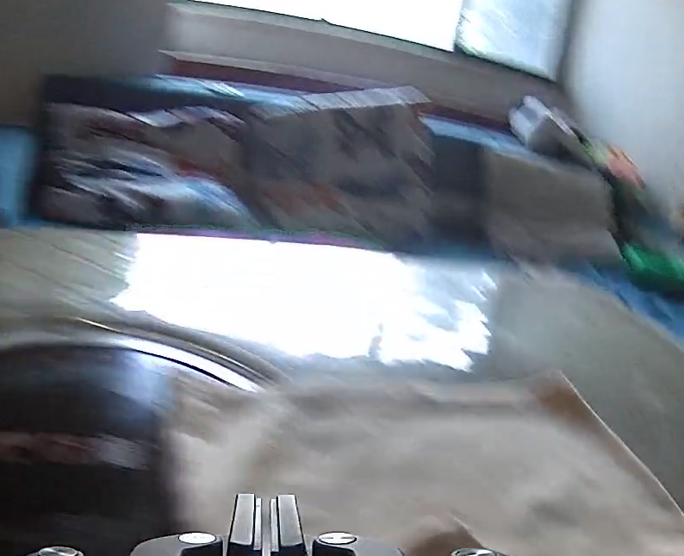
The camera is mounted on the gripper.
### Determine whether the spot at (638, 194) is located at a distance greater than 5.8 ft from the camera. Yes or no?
yes

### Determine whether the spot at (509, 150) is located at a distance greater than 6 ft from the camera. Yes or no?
yes

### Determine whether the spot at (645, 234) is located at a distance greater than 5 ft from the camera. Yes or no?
yes

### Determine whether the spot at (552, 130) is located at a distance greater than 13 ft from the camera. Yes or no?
no

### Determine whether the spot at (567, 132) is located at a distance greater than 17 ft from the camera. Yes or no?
no

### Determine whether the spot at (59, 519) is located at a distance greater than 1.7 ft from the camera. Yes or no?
no

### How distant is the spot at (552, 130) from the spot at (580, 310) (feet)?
about 6.7 ft

